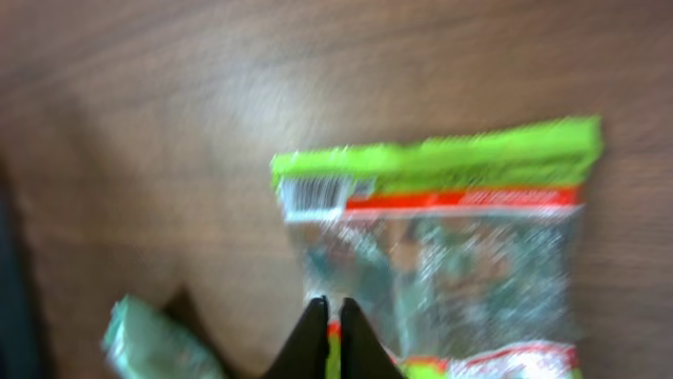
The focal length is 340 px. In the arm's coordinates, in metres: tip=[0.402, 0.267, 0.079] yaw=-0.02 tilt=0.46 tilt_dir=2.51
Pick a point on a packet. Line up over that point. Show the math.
Packet: pixel (431, 222)
Where the gripper would land: (397, 231)
Offset right in the picture ~ 0.016 m
Offset up in the picture ~ 0.006 m
Picture right, in the arm's axes = (cos(yaw), sin(yaw)) = (cos(-0.02), sin(-0.02)) = (1.000, -0.020)
Picture up, in the arm's axes = (-sin(yaw), cos(yaw)) = (0.020, 1.000)
Move = offset right * picture right + offset up * picture up = 0.016 * (1.000, -0.020) + 0.006 * (0.020, 1.000) = (0.016, 0.006) m
Goal = tip + move = (0.402, 0.267) + (0.016, 0.006) = (0.418, 0.273) m
Distance to move = sqrt(0.016**2 + 0.006**2) = 0.017 m
Lined up before the move (within 0.02 m)? 0.017 < 0.02, so yes
